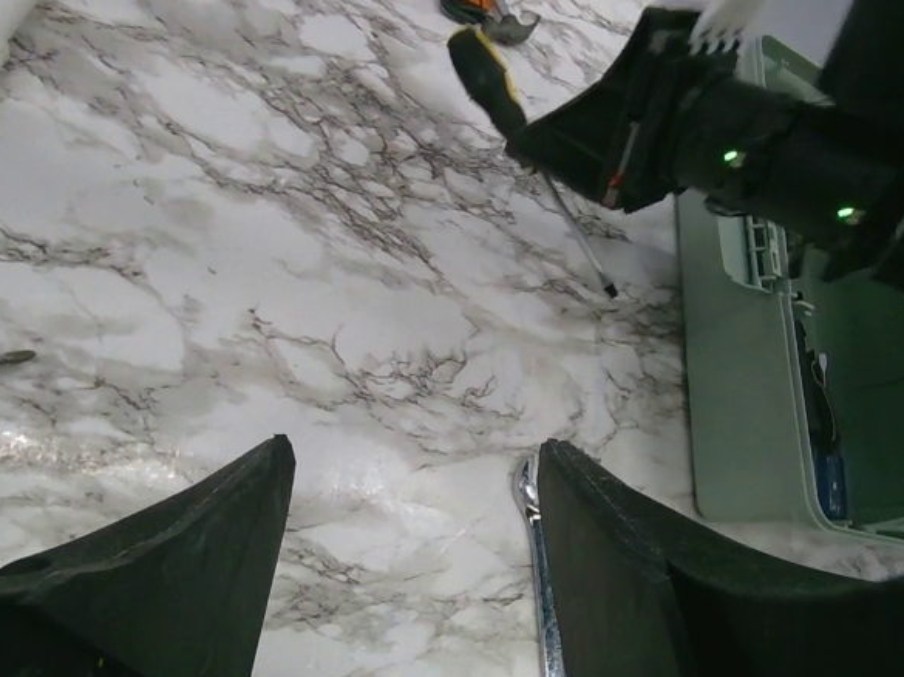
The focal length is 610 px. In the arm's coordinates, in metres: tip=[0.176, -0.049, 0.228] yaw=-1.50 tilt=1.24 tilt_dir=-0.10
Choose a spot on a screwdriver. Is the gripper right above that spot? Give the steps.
Screwdriver: at (479, 68)
Spot straight below the gripper: (257, 525)
Gap right in the image ≈ 0.094 m
Gap up in the image ≈ 0.280 m
Image right, in the arm's axes = (cos(yaw), sin(yaw)) = (cos(-1.50), sin(-1.50)) = (0.071, -0.997)
Image up, in the arm's axes = (-sin(yaw), cos(yaw)) = (0.997, 0.071)
Move = gap right · image right + gap up · image up = 0.094 · (0.071, -0.997) + 0.280 · (0.997, 0.071) = (0.286, -0.074) m
Goal = tip + move = (0.176, -0.049) + (0.286, -0.074) = (0.462, -0.123) m
Length of the move = √(0.286² + (-0.074)²) = 0.295 m
Lined up (within 0.02 m)? 0.295 ≥ 0.02, so no
